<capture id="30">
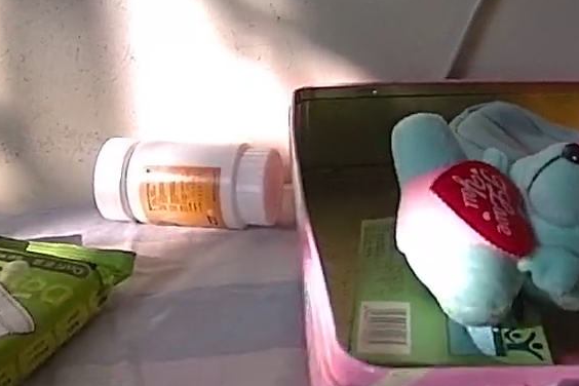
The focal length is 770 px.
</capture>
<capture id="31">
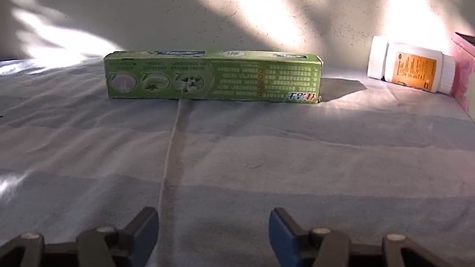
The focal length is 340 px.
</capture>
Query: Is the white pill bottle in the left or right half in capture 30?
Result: left
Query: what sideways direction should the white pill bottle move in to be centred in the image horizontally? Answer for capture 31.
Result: left
